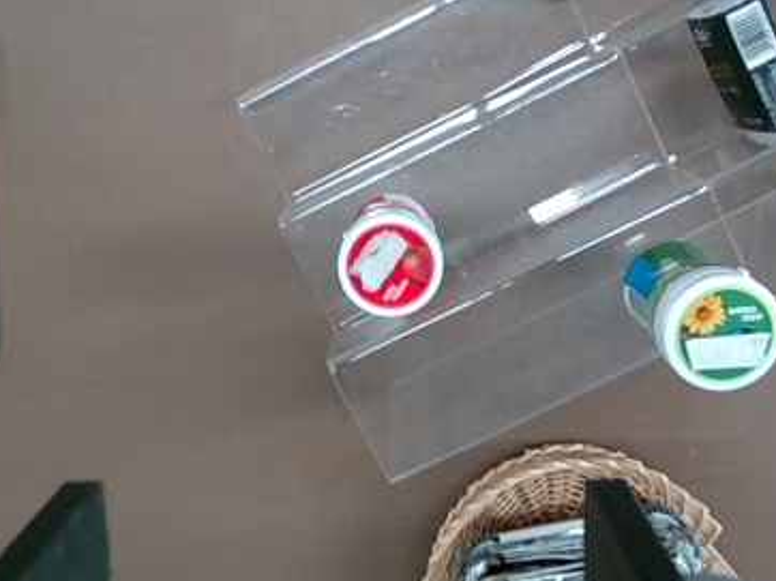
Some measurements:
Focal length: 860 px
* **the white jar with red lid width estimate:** 5 cm
